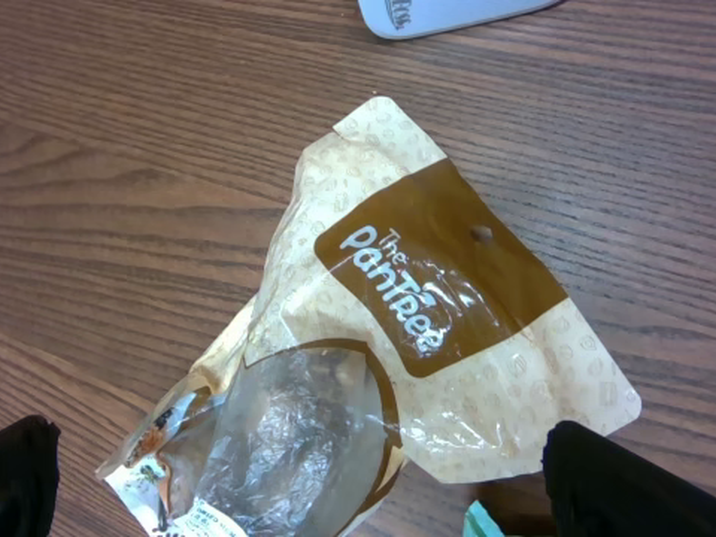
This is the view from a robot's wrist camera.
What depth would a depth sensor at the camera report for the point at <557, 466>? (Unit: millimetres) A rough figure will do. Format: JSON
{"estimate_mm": 96}

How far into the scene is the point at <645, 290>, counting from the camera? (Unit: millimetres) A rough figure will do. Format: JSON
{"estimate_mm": 204}

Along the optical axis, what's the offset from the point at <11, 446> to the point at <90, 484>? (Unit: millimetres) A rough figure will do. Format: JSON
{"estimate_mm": 181}

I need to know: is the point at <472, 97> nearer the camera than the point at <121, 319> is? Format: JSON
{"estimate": true}

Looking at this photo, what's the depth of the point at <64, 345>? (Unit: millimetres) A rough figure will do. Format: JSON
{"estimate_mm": 260}

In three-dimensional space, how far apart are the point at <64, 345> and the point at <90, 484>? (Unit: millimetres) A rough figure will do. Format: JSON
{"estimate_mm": 78}

